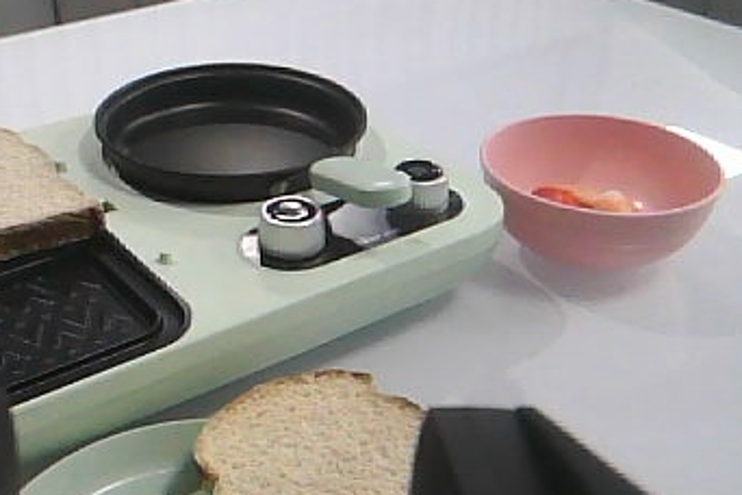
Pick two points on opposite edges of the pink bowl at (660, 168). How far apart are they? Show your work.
Real span ≈ 12.1 cm
Opposite edges: (497, 192), (719, 192)
Apparent span = 719 − 497 = 222 px
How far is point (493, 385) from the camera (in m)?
0.54
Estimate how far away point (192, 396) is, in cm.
49.2
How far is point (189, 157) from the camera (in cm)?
64.2
